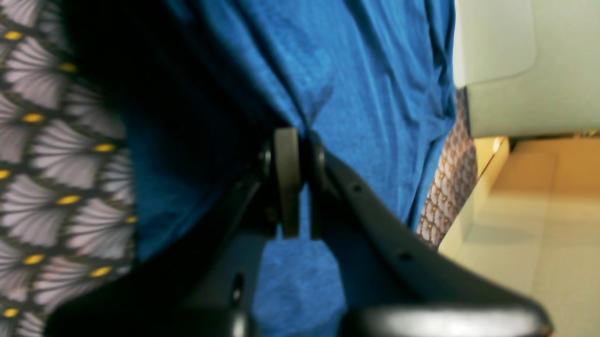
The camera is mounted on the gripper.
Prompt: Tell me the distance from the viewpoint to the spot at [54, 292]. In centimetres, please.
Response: 11.6

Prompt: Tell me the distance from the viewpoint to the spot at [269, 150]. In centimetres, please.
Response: 10.1

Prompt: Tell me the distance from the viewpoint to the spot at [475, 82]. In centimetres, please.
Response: 48.4

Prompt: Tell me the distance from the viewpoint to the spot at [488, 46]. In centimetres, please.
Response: 45.0

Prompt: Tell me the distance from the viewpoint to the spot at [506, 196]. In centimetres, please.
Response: 57.8

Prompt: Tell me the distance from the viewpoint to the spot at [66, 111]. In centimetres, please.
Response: 12.0

